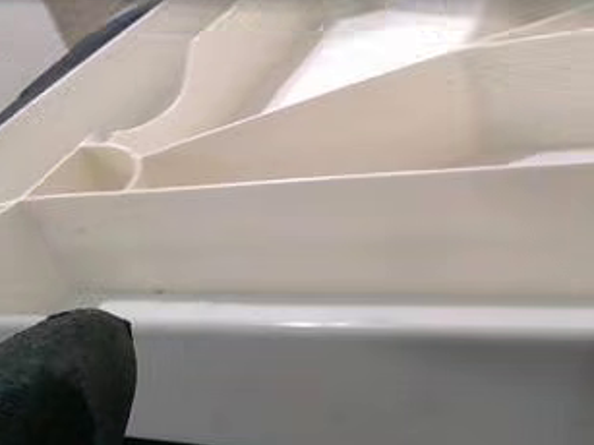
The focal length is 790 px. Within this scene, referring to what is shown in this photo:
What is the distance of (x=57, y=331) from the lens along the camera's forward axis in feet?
0.28

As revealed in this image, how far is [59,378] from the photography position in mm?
78

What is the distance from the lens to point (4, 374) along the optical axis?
7.6 centimetres

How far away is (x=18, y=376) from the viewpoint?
0.07 metres
